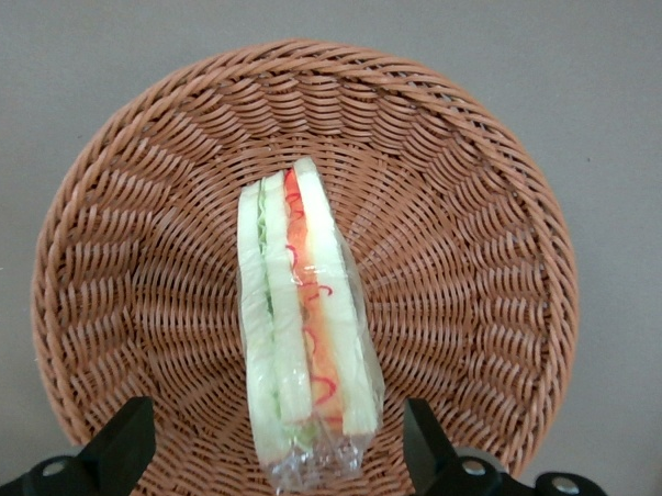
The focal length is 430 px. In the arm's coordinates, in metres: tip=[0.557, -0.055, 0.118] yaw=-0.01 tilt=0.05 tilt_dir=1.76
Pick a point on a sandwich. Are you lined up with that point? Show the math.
Sandwich: at (305, 328)
Where the gripper would land: (282, 405)
Gap right in the picture ≈ 0.010 m
Gap up in the picture ≈ 0.027 m
Picture right, in the arm's axes = (cos(yaw), sin(yaw)) = (cos(-0.01), sin(-0.01)) = (1.000, -0.010)
Picture up, in the arm's axes = (-sin(yaw), cos(yaw)) = (0.010, 1.000)
Move = gap right × picture right + gap up × picture up = 0.010 × (1.000, -0.010) + 0.027 × (0.010, 1.000) = (0.010, 0.027) m
New position = tip + move = (0.557, -0.055) + (0.010, 0.027) = (0.567, -0.028) m
Length of the move = √(0.010² + 0.027²) = 0.029 m
Lined up (within 0.02 m)? 0.029 ≥ 0.02, so no
